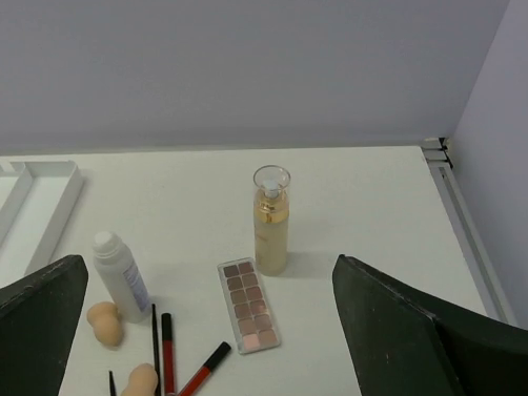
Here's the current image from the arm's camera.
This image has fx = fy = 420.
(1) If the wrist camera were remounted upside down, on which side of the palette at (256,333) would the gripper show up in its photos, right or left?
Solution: right
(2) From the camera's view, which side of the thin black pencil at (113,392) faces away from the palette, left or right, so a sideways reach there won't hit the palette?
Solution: left
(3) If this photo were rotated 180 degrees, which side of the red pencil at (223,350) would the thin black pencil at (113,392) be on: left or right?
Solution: right
